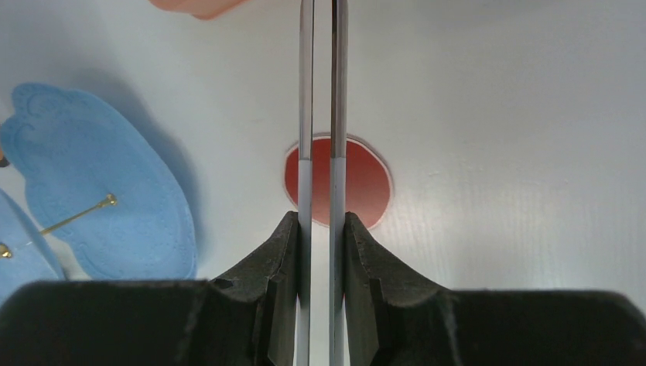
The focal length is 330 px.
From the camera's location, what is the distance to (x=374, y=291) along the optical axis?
6.9cm

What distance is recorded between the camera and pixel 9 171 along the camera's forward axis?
433 millimetres

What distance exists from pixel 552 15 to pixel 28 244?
38.5 centimetres

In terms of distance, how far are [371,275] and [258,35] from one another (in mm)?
200

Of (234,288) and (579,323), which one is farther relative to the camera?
(234,288)

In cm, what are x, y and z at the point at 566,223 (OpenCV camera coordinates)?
(15.2, 2.5, 20.4)

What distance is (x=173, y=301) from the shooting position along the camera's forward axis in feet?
0.11

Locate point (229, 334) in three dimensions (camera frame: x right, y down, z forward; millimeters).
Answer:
(-14, 22, 49)

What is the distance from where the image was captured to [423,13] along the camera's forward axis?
186mm

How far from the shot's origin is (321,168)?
9.93 inches

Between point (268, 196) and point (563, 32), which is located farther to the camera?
point (268, 196)

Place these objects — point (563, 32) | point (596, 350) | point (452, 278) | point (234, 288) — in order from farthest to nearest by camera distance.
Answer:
point (452, 278) → point (563, 32) → point (234, 288) → point (596, 350)

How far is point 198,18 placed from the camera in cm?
23.7

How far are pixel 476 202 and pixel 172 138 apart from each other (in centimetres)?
25.6

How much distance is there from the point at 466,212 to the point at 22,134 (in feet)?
1.46

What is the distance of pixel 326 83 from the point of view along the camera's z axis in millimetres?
225

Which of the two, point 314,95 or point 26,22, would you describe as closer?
point 314,95

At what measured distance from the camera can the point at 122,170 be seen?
34.0 centimetres

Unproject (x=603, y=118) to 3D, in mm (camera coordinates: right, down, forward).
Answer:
(150, -35, 174)

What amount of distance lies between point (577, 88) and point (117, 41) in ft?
1.08

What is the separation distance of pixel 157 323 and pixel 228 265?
0.33 meters

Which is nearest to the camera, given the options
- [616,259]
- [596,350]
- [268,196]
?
[596,350]

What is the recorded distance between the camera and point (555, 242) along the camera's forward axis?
212mm
